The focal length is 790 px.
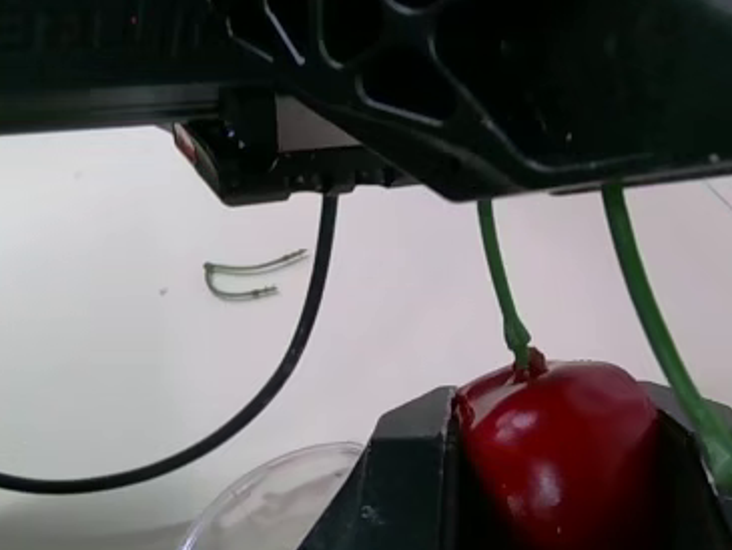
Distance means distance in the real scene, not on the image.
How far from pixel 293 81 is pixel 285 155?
0.107ft

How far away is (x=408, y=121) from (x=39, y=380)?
1.110 feet

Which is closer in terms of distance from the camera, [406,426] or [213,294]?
[406,426]

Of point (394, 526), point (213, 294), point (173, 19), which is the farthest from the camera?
point (213, 294)

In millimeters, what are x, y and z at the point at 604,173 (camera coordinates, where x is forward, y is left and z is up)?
(60, -19, 8)

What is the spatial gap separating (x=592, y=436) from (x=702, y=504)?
1.3 centimetres

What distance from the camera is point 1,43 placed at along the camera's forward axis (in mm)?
99

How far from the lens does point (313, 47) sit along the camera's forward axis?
2.92 inches

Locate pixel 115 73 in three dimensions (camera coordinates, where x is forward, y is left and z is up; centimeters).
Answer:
(10.1, 2.9, 2.4)

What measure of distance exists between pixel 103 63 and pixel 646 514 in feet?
0.265

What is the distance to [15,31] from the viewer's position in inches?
3.89

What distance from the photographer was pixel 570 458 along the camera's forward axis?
72 mm

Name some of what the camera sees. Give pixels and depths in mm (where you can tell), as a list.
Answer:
- hanging cherry [558,502]: 70 mm
- green stem [500,276]

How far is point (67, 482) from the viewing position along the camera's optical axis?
12.44 inches

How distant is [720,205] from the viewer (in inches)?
15.38

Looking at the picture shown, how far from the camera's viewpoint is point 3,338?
0.394 meters

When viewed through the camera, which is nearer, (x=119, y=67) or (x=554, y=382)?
(x=554, y=382)

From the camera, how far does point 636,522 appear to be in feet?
0.234
